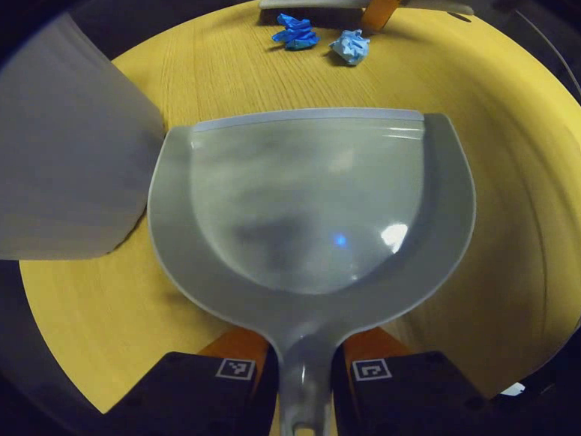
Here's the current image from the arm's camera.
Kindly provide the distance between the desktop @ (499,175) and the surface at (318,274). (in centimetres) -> 17.8 cm.
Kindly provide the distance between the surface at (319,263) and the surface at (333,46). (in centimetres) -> 21.4 cm.
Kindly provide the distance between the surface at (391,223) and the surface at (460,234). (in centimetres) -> 4.7 cm.
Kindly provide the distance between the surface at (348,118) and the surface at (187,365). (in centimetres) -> 18.6 cm.
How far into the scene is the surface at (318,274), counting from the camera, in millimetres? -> 144 mm.
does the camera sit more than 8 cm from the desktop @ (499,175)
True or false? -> True.
